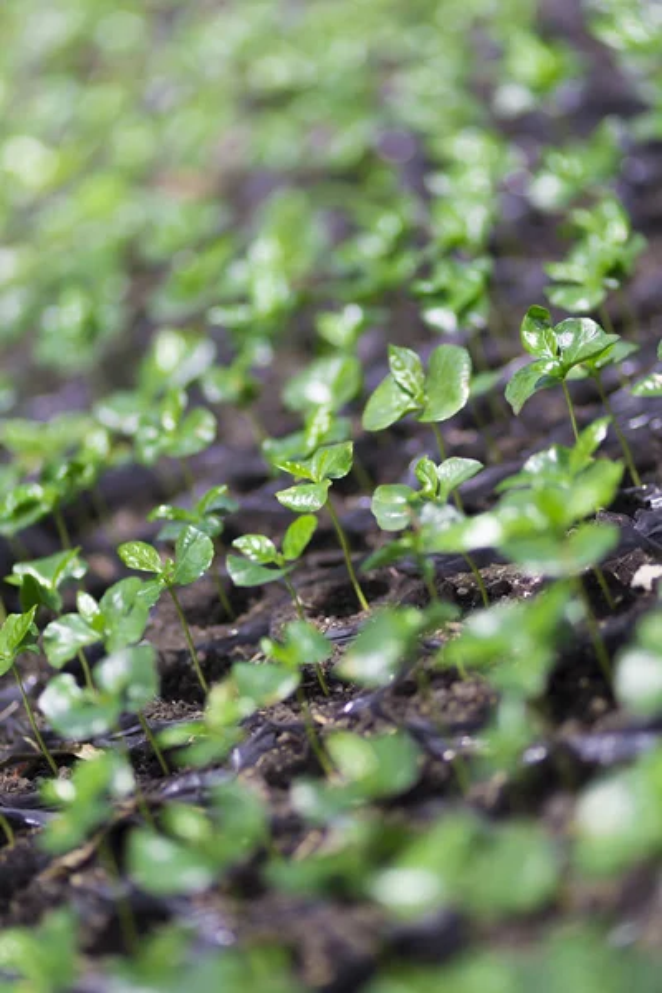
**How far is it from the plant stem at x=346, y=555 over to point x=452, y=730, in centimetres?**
12 centimetres

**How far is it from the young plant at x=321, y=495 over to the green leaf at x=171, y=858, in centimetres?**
19 centimetres

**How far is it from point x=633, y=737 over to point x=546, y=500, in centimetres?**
9 centimetres

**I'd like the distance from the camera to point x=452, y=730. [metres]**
0.62 metres

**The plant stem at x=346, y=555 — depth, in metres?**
0.71 metres

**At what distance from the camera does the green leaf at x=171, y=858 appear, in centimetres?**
54 centimetres

